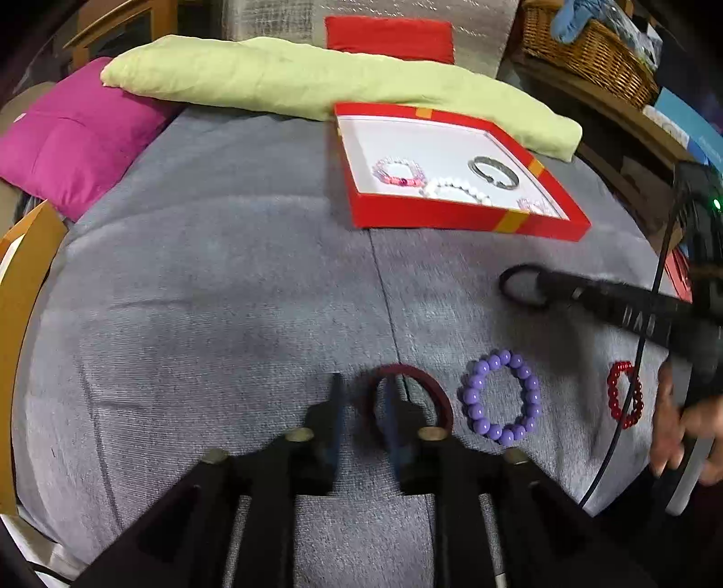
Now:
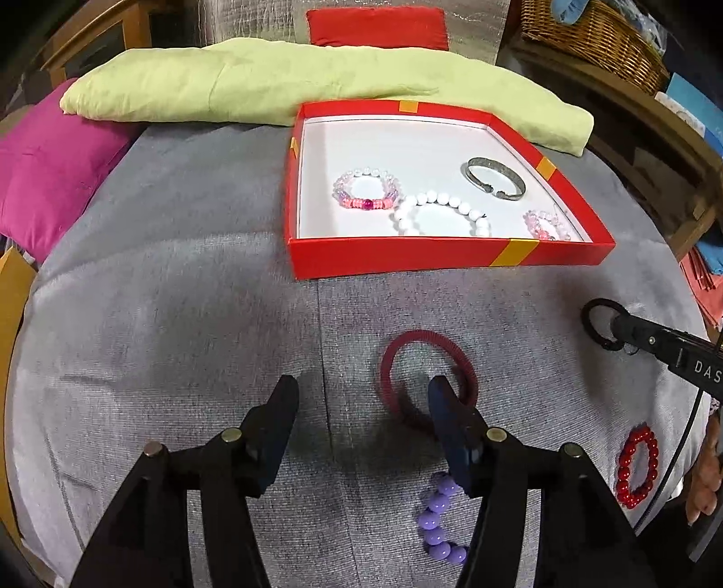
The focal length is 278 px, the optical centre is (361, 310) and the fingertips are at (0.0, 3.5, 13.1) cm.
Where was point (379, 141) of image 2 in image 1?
[403, 138]
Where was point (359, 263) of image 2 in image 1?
[403, 218]
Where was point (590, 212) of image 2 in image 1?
[571, 202]
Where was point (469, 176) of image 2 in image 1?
[475, 169]
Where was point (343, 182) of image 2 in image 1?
[381, 165]
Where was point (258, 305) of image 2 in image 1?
[325, 242]
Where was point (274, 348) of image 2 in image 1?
[342, 270]
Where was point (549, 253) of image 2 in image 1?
[537, 225]
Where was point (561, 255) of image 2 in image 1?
[546, 228]
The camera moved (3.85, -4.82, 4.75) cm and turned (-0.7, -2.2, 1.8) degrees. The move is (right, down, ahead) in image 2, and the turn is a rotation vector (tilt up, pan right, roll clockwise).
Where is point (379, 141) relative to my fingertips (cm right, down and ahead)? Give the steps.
In image 1: (403, 138)
Lens distortion: too large to triangulate
Estimated depth ≈ 25.2 cm
Right of the camera ≈ 1.9 cm
Down from the camera ≈ -17.8 cm
From the fingertips = (right, down, depth) − fingertips = (1.9, -17.8, 25.2) − (0.0, 3.5, 13.1) = (1.9, -21.3, 12.1) cm
Is that point where the fingertips would close? no
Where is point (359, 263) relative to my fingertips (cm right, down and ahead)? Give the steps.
In image 1: (403, 218)
Lens distortion: small
Without the rotation = (403, 218) rotated by (0.7, 2.2, -1.8) degrees = (411, 212)
Parallax in x = 411 − 359 = 52 px
Pixels from centre = 411 − 361 = 50 px
Depth = (focal length × move right − pixels from centre × move ahead) ÷ parallax = (278 × 3.85 − 50 × 4.75) ÷ 52 = (1070.3 − 237.5) ÷ 52 = 832.8 ÷ 52 = 16.0 cm
Right of the camera = (x − centre x) × depth ÷ focal length = (359 − 361) × 16.0 ÷ 278 = -0.1 cm
Down from the camera = (y − centre y) × depth ÷ focal length = (263 − 310) × 16.0 ÷ 278 = -2.7 cm
From the fingertips = (right, down, depth) − fingertips = (-0.1, -2.7, 16.0) − (0.0, 3.5, 13.1) = (-0.1, -6.2, 2.9) cm
Is that point where the fingertips would close? no
